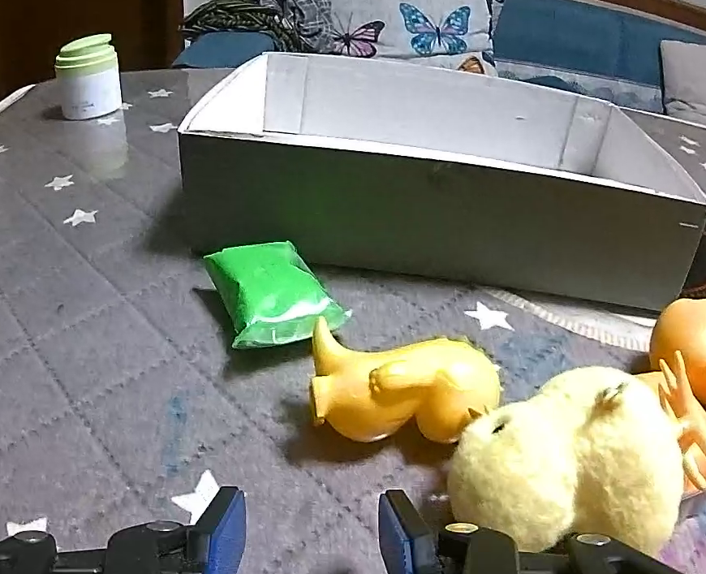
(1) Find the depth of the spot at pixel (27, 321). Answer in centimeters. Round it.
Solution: I'd estimate 27 cm.
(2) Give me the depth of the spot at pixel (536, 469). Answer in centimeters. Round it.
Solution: It's about 17 cm away.
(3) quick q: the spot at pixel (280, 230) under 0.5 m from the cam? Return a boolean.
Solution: True
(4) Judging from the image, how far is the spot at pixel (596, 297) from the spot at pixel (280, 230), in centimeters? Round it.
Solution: I get 18 cm.
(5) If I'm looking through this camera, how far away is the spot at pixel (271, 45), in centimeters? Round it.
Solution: Roughly 150 cm.
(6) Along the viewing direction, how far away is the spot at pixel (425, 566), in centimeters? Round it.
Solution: It's about 10 cm away.
